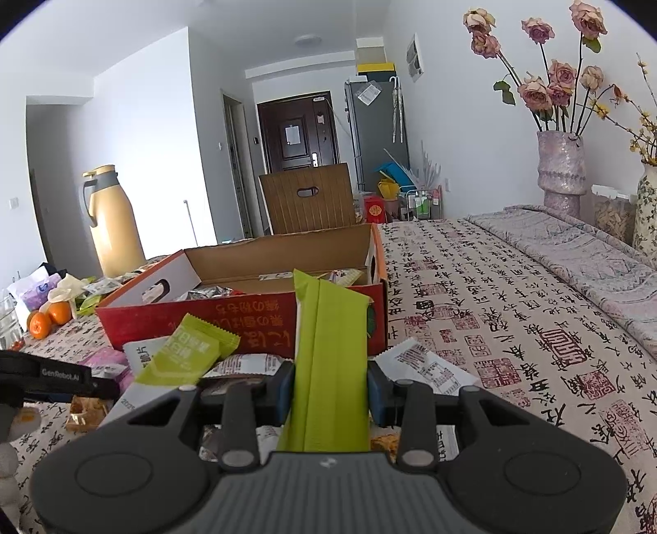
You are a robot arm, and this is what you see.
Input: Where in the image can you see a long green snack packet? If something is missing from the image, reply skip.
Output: (328, 362)
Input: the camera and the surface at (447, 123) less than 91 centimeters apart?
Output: No
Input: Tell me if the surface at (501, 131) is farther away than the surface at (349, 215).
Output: No
